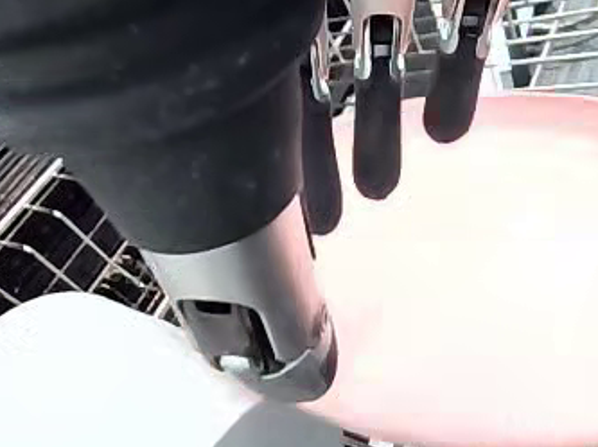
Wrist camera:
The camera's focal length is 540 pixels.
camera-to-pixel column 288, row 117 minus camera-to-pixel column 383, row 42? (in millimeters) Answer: -76 mm.
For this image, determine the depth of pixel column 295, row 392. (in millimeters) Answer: 93 mm.
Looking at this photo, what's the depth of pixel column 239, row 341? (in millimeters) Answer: 84 mm.
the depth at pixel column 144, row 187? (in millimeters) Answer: 62 mm.
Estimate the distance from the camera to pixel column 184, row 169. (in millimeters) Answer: 60 mm.
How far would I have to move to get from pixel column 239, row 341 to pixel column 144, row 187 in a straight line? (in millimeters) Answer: 33 mm.
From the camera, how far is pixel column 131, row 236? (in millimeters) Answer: 69 mm.
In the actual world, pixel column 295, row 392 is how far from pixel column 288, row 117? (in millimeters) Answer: 51 mm.
